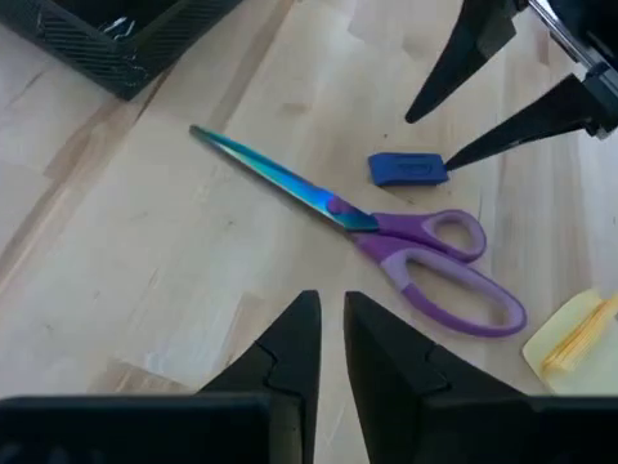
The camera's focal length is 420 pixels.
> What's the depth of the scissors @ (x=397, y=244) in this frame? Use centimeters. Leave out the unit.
23.0
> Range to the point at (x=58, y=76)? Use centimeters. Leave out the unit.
21.9
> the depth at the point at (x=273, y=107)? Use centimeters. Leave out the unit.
25.6
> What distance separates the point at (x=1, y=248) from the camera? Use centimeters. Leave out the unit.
17.5
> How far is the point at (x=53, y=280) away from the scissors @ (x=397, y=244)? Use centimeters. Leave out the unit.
16.9
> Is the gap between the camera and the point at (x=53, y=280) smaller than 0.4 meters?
Yes
